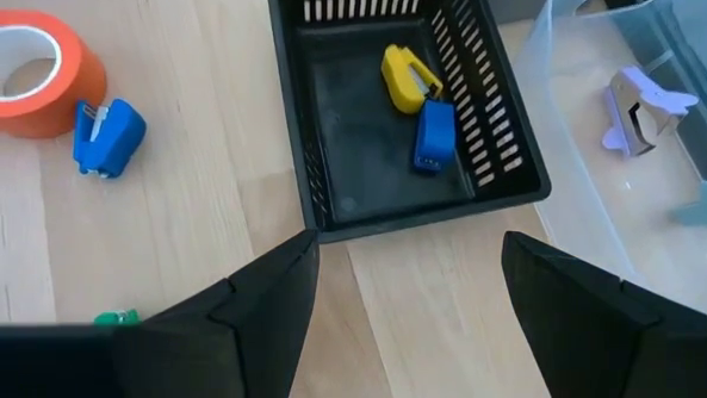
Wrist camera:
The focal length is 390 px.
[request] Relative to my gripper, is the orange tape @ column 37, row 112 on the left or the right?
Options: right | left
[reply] left
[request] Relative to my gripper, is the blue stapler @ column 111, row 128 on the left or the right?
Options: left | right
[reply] left
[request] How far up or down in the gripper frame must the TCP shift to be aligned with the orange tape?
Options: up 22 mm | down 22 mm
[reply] up 22 mm
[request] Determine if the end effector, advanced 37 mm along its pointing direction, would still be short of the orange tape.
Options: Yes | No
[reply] Yes
